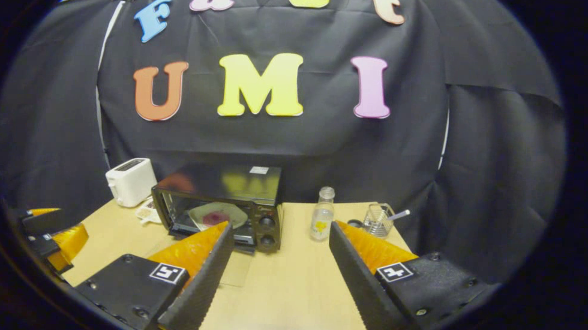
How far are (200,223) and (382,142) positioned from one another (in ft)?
2.51

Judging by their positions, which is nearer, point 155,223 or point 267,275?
point 267,275

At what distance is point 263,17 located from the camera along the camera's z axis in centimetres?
61.3

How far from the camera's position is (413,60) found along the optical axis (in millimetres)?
648

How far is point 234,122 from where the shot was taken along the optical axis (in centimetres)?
74.4

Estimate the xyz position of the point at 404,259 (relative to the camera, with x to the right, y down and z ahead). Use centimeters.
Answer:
(6.3, 6.1, 8.3)

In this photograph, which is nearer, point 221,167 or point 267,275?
point 267,275

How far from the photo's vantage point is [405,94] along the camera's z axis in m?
0.70

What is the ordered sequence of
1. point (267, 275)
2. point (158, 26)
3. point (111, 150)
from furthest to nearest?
point (111, 150)
point (158, 26)
point (267, 275)

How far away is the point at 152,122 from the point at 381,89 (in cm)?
103.0

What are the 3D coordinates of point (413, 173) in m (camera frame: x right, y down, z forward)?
(0.582, 0.057, 0.809)

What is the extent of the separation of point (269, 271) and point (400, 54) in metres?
1.04

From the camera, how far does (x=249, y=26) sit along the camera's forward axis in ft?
2.04

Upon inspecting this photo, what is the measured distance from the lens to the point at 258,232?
0.42 meters

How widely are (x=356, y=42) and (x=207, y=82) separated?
2.226ft

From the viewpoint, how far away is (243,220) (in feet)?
1.71

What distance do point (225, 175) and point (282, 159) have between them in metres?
0.32

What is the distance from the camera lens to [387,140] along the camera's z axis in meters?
0.77

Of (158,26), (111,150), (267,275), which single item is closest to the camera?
(267,275)

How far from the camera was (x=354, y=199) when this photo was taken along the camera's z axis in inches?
33.49

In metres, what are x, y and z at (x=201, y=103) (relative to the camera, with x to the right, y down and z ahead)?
(-0.383, -0.287, 0.705)

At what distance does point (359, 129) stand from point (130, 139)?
3.581 ft

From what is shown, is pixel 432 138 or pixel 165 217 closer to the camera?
pixel 165 217
